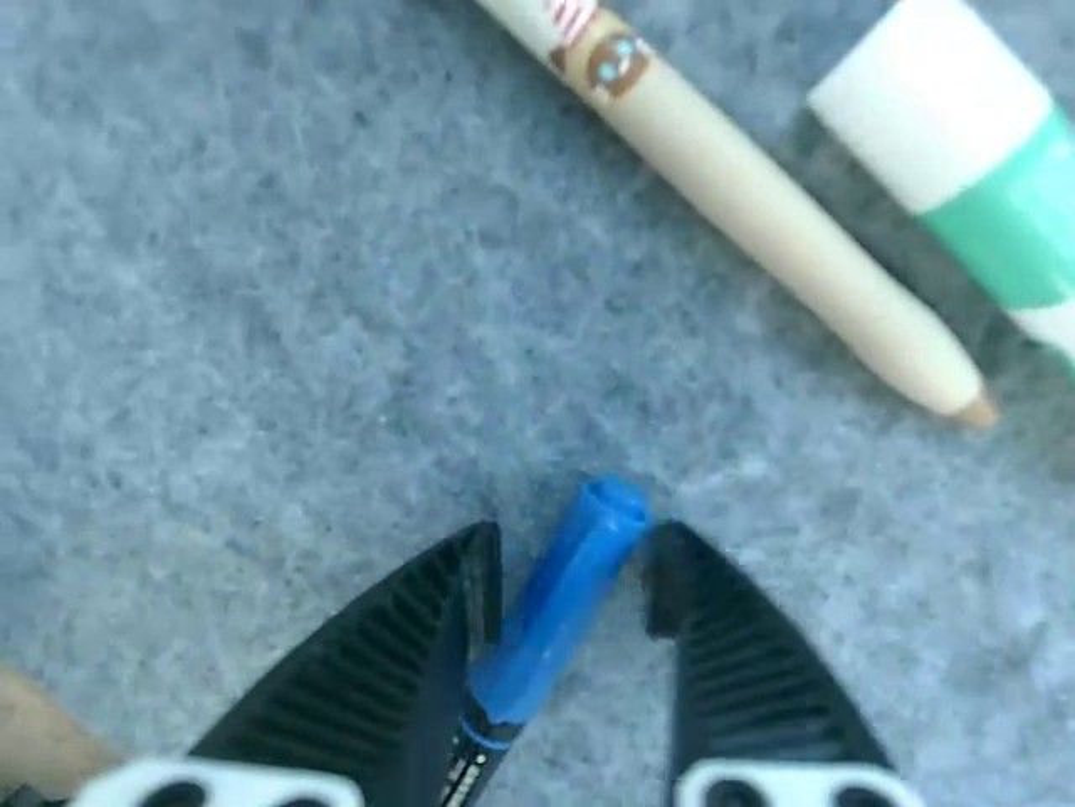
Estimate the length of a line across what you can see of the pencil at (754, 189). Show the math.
Actual size ≈ 1.1 cm
Opposite edges: (718, 228), (776, 166)
Size in pixels = √((776 − 718)² + (228 − 166)²) = 85 px
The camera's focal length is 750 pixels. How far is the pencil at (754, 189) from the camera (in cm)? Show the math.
Distance = focal length × actual size ÷ size in pixels = 750 × 1.1 ÷ 85 = 9.7 cm
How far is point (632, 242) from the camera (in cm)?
11.0
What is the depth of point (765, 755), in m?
0.081
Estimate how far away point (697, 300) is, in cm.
11.1
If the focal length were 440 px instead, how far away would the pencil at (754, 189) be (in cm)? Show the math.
Distance = focal length × actual size ÷ size in pixels = 440 × 1.1 ÷ 85 = 5.7 cm
